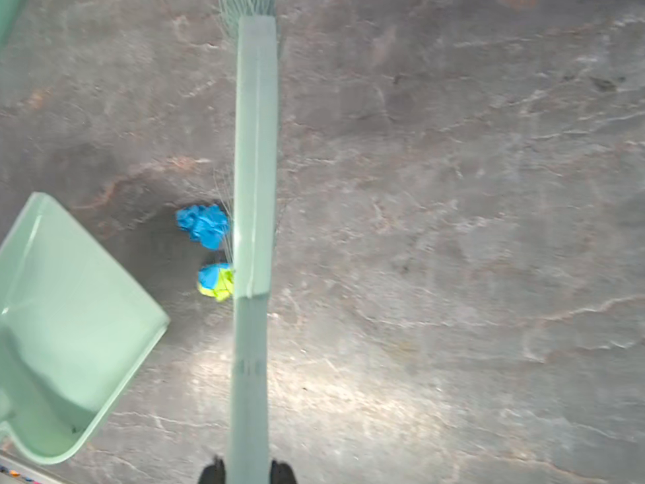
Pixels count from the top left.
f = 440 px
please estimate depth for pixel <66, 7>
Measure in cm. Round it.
35 centimeters.
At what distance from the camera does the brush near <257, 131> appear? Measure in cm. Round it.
10 centimeters.
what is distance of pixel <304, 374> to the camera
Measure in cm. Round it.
33 centimeters.
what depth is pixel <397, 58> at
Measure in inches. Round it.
12 inches.
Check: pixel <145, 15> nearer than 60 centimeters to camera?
Yes.
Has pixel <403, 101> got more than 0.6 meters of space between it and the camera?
No.
